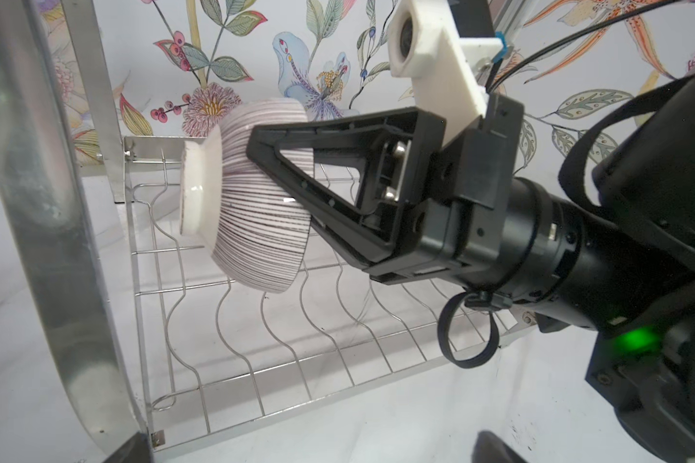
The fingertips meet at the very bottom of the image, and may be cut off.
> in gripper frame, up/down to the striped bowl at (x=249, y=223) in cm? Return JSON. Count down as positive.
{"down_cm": -3.3}
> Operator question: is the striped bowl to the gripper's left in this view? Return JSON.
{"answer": true}
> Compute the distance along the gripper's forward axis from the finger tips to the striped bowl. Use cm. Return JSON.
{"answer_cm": 9.3}
